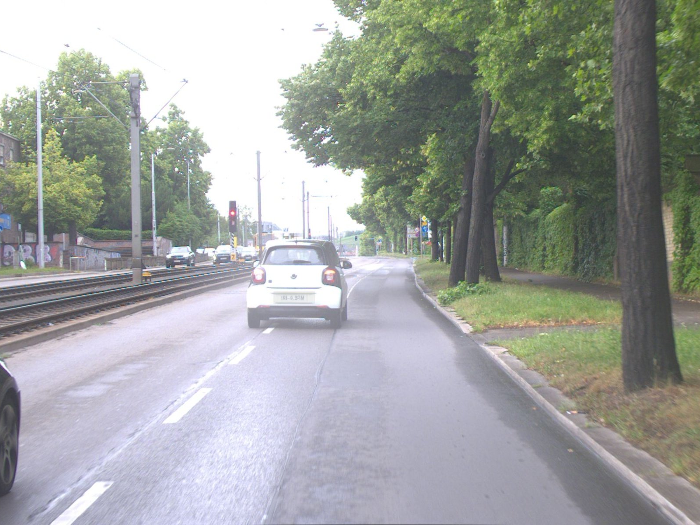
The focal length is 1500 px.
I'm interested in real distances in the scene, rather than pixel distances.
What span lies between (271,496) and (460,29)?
1082 inches

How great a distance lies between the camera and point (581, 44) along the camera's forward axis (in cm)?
2947

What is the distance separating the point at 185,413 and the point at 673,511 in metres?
5.85

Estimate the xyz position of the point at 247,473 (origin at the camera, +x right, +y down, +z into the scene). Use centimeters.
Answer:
(-67, 137, 981)

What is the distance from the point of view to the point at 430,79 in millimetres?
39659

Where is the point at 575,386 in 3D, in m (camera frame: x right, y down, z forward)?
(2.16, 1.18, 14.37)

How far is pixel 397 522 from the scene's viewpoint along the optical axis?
8.08m

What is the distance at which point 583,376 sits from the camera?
1469cm

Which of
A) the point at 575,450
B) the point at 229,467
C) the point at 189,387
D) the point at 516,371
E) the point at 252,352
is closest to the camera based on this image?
the point at 229,467

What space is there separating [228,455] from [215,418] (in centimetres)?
209

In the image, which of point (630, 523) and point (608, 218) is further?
point (608, 218)

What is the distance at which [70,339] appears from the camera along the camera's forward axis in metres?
22.2

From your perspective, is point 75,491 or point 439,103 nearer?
point 75,491

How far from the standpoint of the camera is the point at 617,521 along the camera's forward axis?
8137 mm

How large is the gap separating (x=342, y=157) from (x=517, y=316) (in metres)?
22.1

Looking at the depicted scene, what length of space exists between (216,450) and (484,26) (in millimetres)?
22899

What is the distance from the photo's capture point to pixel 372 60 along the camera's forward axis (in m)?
40.7

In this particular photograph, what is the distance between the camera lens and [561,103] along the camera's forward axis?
30141 mm

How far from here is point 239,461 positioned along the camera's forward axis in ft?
33.8

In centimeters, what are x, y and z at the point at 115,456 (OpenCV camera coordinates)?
(-169, 139, 1081)

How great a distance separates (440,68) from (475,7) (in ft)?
22.7

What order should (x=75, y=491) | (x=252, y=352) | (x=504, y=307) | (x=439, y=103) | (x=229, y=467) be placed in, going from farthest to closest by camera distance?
(x=439, y=103)
(x=504, y=307)
(x=252, y=352)
(x=229, y=467)
(x=75, y=491)
